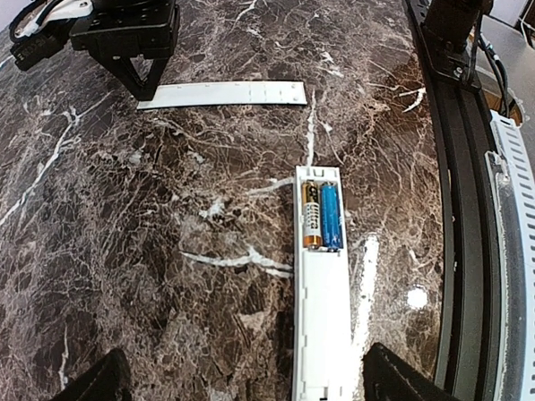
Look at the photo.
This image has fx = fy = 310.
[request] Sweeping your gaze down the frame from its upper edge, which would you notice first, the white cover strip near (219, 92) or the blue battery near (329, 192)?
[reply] the white cover strip
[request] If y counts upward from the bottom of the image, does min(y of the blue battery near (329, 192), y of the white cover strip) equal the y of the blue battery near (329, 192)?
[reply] yes
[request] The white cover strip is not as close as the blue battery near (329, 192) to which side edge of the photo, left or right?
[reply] right
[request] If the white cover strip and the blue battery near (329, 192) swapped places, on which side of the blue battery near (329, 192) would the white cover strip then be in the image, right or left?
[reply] right
